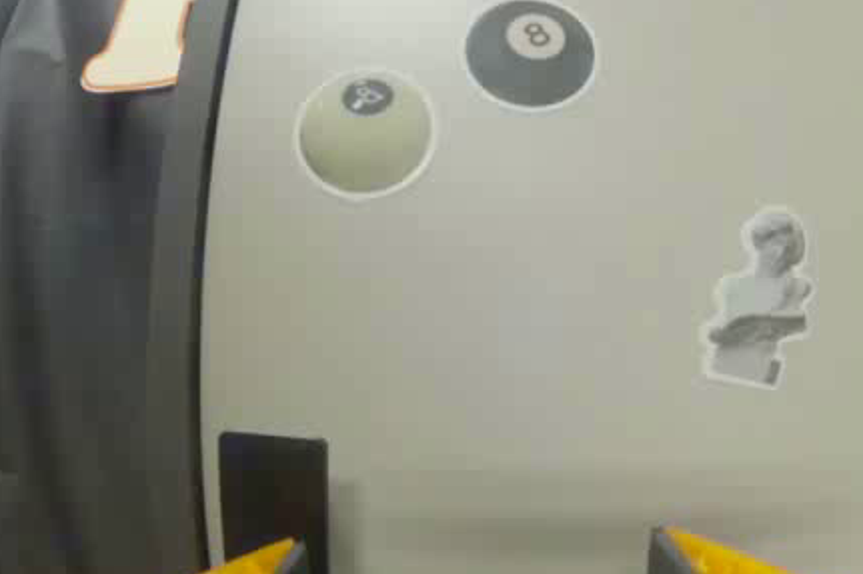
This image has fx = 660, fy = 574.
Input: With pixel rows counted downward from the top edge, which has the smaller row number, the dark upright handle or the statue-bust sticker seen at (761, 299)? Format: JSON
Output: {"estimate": "the statue-bust sticker"}
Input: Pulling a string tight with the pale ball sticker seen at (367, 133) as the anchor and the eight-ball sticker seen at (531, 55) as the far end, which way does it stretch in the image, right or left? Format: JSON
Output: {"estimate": "right"}
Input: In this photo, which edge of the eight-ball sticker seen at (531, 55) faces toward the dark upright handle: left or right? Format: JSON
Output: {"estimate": "left"}
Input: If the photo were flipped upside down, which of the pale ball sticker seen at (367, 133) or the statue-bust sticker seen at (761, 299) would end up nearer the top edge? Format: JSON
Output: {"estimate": "the statue-bust sticker"}
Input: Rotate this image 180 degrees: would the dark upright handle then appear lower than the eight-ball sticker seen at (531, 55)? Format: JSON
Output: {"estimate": "no"}
